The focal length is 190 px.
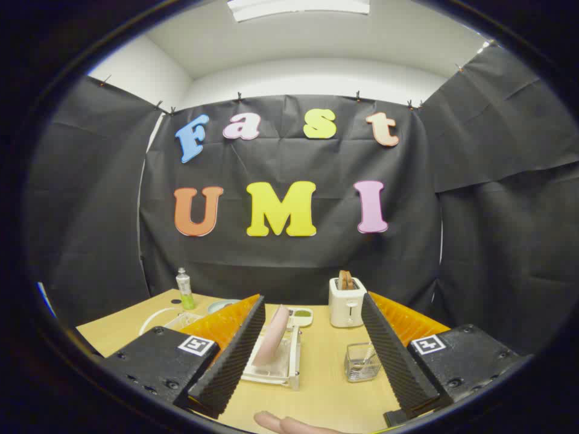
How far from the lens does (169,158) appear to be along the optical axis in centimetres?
100.3

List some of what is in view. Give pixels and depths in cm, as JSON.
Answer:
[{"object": "basket", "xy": [362, 363], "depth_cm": 29.2}, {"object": "toaster", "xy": [347, 303], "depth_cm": 56.5}, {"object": "dish rack", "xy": [276, 364], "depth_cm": 34.3}, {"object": "bottle", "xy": [184, 289], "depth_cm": 66.8}]

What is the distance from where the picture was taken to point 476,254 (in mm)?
530

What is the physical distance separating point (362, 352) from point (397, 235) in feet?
2.49

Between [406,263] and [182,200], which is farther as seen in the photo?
[182,200]

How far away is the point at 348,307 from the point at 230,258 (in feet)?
2.08

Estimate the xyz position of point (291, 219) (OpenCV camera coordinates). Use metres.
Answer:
(0.010, 0.012, 0.946)

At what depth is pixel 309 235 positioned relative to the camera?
3.056 feet

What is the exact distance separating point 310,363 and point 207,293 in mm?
766

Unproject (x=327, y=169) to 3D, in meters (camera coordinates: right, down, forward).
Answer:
(0.189, -0.281, 0.963)

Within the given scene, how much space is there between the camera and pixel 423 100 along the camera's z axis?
0.94 metres

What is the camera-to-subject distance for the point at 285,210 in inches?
37.49

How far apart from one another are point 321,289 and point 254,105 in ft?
4.21

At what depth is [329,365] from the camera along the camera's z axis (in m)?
0.34

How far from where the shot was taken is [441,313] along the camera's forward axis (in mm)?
680

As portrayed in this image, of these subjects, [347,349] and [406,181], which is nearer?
[347,349]

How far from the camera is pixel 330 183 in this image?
95.4 centimetres

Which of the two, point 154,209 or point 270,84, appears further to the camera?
point 270,84
